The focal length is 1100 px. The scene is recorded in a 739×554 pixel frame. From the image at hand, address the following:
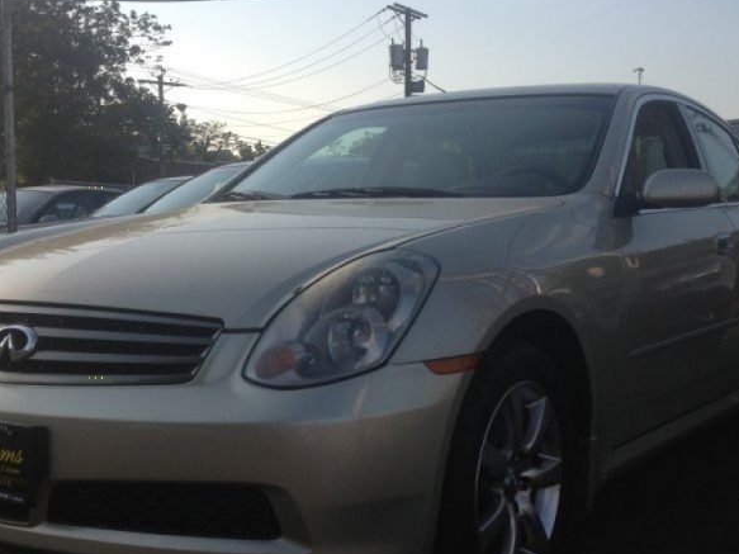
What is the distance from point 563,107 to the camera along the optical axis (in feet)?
13.2

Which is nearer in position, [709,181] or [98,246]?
[98,246]

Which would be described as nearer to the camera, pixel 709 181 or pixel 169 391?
pixel 169 391

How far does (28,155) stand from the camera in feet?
95.6

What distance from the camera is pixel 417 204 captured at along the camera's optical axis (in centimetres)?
351

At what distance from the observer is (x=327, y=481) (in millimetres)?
2397

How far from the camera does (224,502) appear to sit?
247 centimetres

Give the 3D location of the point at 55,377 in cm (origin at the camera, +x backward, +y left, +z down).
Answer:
(-261, 75, 24)

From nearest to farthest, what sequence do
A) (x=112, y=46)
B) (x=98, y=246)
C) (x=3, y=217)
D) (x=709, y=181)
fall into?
(x=98, y=246)
(x=709, y=181)
(x=3, y=217)
(x=112, y=46)

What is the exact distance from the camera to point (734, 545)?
3.58 meters

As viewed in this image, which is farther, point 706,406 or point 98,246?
point 706,406

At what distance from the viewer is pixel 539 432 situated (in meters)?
3.01

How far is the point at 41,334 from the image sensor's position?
2704 millimetres

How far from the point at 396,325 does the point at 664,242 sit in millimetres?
1529

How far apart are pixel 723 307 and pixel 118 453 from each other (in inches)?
102

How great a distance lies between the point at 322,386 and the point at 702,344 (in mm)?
2039

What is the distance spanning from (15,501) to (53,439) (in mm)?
200

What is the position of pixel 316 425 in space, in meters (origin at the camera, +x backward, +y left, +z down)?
(-2.39, 0.12, 0.32)

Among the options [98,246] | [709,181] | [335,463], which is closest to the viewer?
[335,463]

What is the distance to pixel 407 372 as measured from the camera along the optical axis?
2513mm

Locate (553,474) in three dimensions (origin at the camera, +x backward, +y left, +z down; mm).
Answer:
(-3077, -512, 551)

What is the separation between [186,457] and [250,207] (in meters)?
1.57

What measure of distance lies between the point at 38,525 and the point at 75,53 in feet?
92.2
